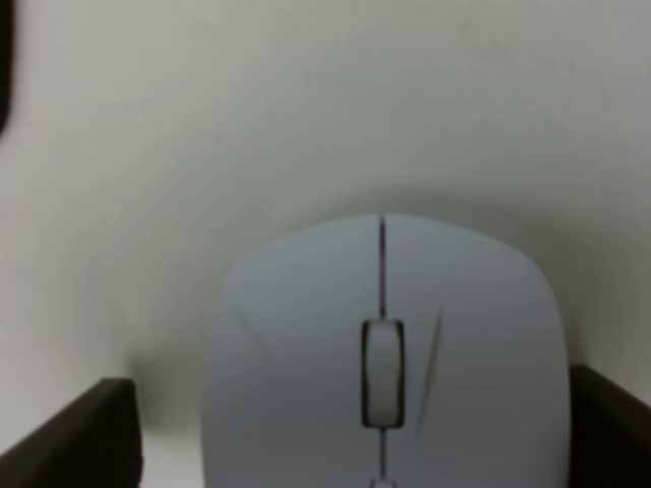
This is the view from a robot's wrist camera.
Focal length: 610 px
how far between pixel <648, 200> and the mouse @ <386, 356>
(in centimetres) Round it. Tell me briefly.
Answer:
approx 5 cm
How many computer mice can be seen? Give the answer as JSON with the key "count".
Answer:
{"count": 1}
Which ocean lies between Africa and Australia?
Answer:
The Indian Ocean lies between Africa and Australia.
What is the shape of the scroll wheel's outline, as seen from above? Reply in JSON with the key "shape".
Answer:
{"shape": "rounded rectangle"}
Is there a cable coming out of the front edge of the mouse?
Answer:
No, there's no cable there.
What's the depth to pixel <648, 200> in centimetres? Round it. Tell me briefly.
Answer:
Close to 10 cm.
